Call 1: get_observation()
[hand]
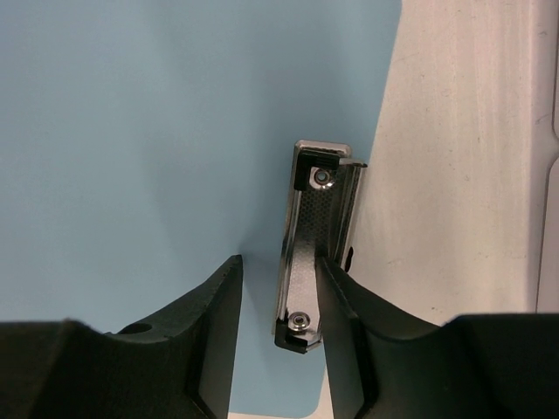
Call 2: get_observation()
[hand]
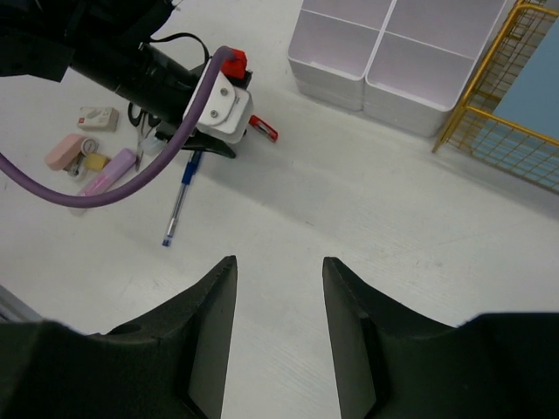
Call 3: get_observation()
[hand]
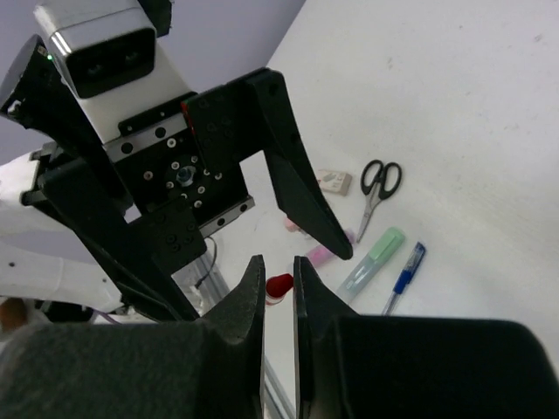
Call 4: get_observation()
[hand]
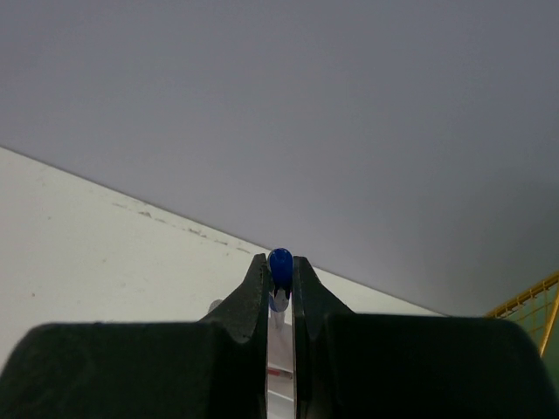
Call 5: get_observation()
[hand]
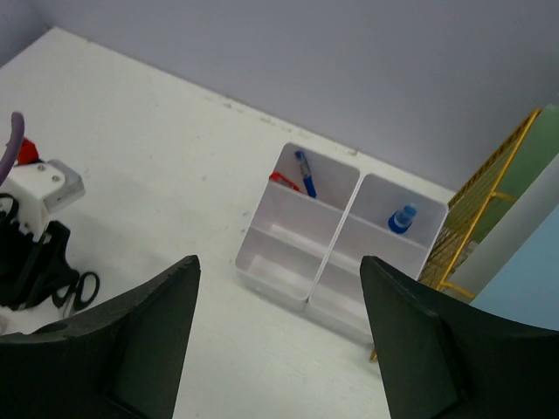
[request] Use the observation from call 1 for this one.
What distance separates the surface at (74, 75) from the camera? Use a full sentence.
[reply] From the lens, the surface at (74, 75) is about 12.8 cm away.
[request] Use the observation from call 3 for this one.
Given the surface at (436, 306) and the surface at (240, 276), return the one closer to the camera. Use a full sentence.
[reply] For the surface at (436, 306) versus the surface at (240, 276), closer to the camera is the surface at (436, 306).
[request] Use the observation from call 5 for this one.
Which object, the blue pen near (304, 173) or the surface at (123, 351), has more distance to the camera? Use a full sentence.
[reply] Of the blue pen near (304, 173) and the surface at (123, 351), the one farther from the camera is the blue pen near (304, 173).
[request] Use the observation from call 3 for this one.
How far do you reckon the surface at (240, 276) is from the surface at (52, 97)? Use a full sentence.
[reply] In the real scene, the surface at (240, 276) and the surface at (52, 97) are separated by 45.5 cm, point to point.
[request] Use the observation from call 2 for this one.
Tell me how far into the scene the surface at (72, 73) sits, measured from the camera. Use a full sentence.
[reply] The distance from the camera to the surface at (72, 73) comes out to 53.1 cm.
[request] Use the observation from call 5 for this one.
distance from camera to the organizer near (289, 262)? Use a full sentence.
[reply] As far as I can tell, the organizer near (289, 262) is 43.4 cm from the camera.
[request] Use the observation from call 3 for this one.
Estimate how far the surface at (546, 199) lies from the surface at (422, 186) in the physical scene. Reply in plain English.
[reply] Straight-line distance, the surface at (422, 186) to the surface at (546, 199): 12.7 cm.
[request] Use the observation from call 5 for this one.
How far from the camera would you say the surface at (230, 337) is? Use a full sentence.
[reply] Measured from the camera, the surface at (230, 337) is 42.3 cm away.
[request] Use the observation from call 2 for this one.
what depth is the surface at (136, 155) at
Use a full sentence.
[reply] The distance from the camera to the surface at (136, 155) comes out to 47.5 cm.
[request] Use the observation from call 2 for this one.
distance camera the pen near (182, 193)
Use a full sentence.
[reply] The distance from the camera to the pen near (182, 193) comes out to 44.7 cm.
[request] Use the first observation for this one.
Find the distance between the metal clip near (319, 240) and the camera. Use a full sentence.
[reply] The metal clip near (319, 240) is at a depth of 13.7 cm.
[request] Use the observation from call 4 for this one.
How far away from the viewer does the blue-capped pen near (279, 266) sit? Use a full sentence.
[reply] Seen from the camera, the blue-capped pen near (279, 266) lies at a depth of 12.5 cm.
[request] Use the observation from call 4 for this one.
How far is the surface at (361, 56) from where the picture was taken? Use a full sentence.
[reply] The surface at (361, 56) lies at roughly 23.2 cm from the camera.
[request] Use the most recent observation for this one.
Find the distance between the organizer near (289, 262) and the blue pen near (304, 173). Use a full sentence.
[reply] distance from the organizer near (289, 262) to the blue pen near (304, 173) is roughly 11.4 cm
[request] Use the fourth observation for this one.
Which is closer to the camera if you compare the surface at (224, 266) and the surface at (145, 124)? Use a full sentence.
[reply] Of the surface at (224, 266) and the surface at (145, 124), the lower depth value goes to the surface at (145, 124).
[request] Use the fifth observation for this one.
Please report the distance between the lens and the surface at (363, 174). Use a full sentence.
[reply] The camera sees the surface at (363, 174) at a depth of 37.5 cm.
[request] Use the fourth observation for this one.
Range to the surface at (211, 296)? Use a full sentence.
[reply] As far as I can tell, the surface at (211, 296) is 41.3 cm from the camera.
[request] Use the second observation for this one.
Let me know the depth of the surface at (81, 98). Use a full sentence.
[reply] The surface at (81, 98) lies at roughly 51.7 cm from the camera.
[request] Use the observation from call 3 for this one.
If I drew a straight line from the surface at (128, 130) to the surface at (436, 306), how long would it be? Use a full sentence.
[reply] The straight-line distance between the surface at (128, 130) and the surface at (436, 306) is 34.7 cm.
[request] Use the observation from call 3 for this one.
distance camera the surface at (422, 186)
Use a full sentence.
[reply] The camera sees the surface at (422, 186) at a depth of 42.1 cm.
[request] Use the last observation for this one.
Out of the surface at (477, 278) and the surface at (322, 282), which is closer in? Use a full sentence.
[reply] From the camera's viewpoint, the closer of the surface at (477, 278) and the surface at (322, 282) is the surface at (477, 278).
